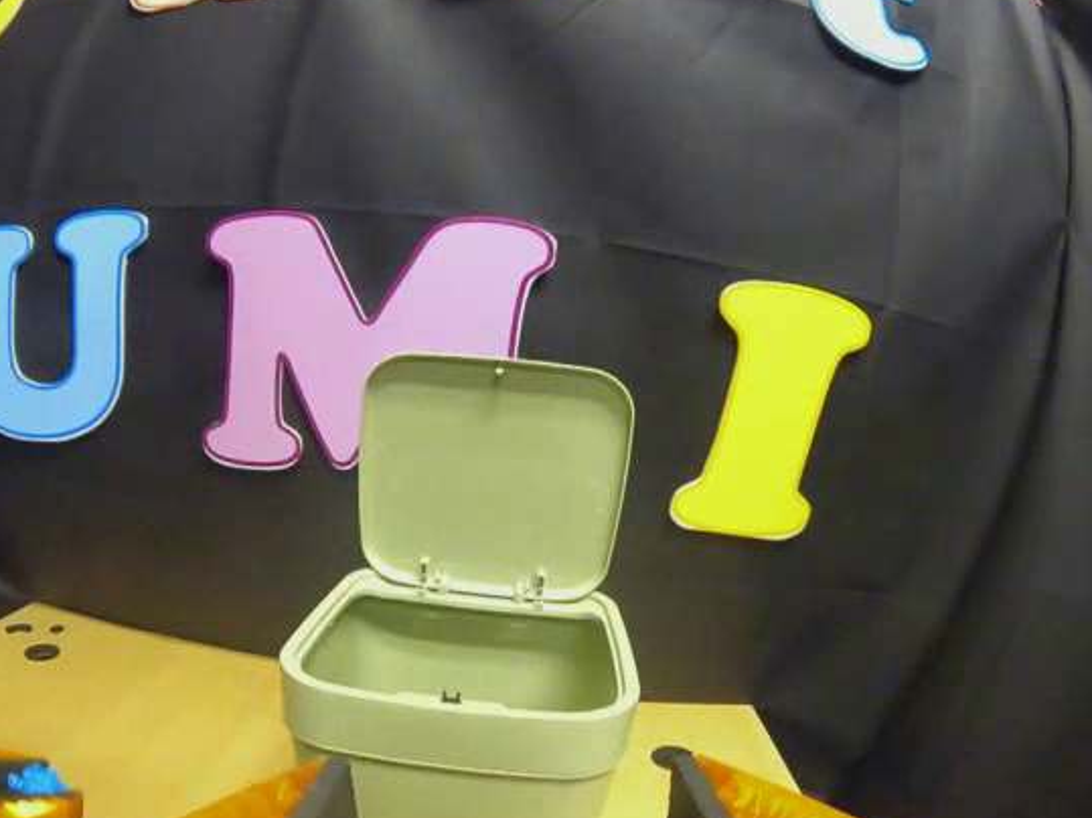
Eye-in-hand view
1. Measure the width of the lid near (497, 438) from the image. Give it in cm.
~19.1 cm
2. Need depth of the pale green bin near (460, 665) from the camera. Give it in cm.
~54.5 cm
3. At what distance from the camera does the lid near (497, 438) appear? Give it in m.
~0.451 m
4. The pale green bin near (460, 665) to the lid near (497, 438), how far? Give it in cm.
~23.3 cm
